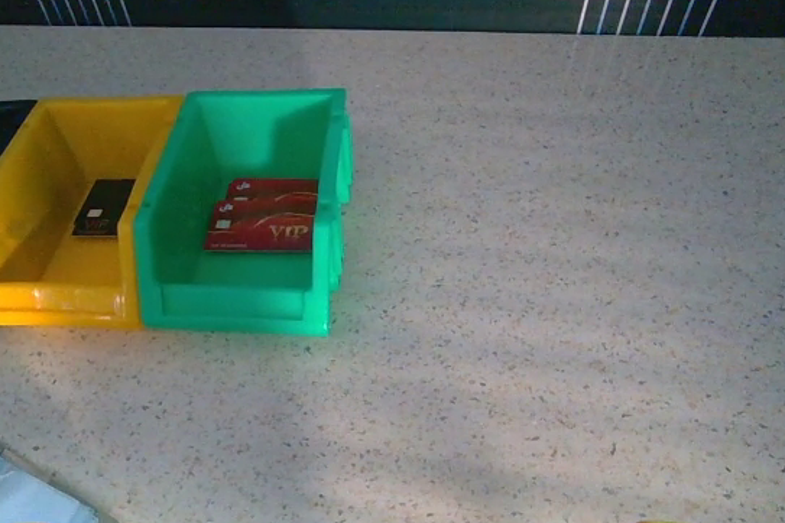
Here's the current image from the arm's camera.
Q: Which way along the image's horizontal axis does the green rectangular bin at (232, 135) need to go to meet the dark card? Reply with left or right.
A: Left.
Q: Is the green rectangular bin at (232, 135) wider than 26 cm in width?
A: No.
